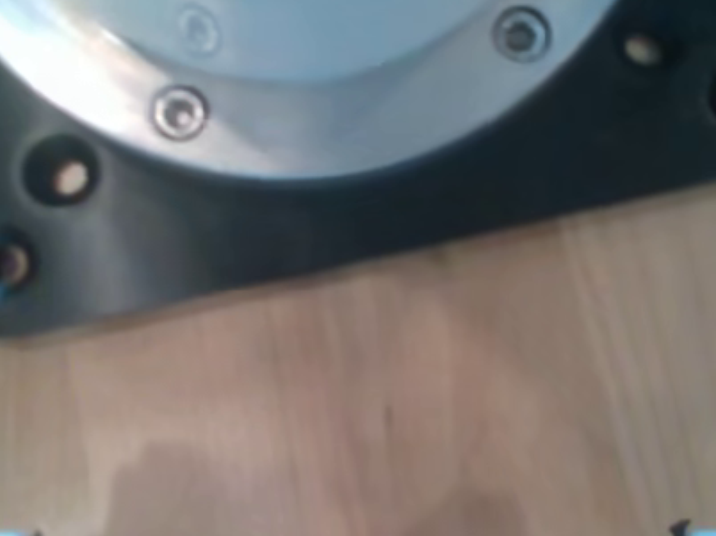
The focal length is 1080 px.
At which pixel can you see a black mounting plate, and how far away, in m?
(339, 200), 0.162 m

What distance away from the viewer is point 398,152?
159 millimetres

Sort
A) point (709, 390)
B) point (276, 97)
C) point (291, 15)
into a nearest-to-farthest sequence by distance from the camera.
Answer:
point (291, 15)
point (276, 97)
point (709, 390)

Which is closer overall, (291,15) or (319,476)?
(291,15)

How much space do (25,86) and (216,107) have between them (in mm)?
33

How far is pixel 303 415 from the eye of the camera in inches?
6.83

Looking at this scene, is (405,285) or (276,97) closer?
(276,97)

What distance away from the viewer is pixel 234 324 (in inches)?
6.91

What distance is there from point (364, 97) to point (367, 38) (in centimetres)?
2.4

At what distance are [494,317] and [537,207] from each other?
0.062 feet

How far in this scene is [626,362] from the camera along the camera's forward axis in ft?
0.561

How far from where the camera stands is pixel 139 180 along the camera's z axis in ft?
0.564

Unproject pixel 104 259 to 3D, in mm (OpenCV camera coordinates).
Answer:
(-40, -1, 173)

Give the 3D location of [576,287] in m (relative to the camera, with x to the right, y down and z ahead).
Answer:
(0.035, 0.003, 0.173)

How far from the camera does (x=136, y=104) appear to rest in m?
0.163

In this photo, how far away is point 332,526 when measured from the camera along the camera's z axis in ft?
0.563

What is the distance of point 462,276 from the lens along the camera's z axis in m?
0.174

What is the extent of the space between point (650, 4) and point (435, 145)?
3.8cm
